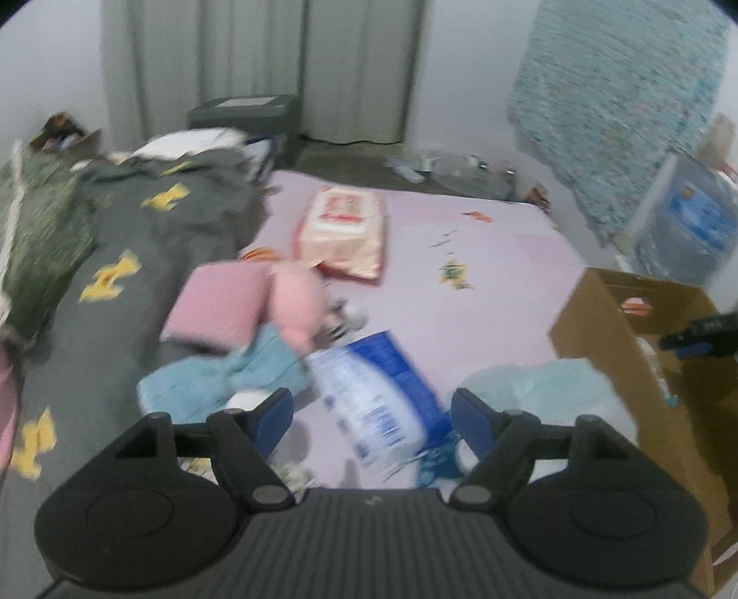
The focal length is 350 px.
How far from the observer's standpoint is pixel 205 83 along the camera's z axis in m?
1.748

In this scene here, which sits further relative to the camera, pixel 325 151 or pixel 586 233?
pixel 325 151

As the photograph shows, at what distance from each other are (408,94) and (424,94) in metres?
0.221

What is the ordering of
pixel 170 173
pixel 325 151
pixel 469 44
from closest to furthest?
pixel 170 173
pixel 469 44
pixel 325 151

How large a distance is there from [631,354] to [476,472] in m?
0.293

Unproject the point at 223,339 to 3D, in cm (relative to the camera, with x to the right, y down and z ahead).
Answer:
(-12.5, 2.5, 26.7)

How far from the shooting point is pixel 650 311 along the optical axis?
1.281ft

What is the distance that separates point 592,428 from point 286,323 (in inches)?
10.80

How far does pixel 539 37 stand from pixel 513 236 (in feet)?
5.305

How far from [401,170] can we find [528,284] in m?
1.568

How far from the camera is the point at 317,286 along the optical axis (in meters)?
0.345

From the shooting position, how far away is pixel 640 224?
0.923 meters

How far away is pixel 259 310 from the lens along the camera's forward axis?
294 millimetres

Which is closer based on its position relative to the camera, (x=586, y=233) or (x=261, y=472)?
(x=261, y=472)

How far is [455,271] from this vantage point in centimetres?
48.4

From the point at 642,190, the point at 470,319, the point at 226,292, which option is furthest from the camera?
the point at 642,190

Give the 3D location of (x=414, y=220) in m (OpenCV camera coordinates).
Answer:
(0.069, -0.152, 0.571)

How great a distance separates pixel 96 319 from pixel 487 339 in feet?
1.406

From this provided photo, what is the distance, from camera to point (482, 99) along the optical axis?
1.683 metres

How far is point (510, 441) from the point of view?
8.0cm

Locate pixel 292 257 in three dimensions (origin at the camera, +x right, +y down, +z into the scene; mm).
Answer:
(-109, -70, 447)

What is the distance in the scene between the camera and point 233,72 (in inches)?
67.60
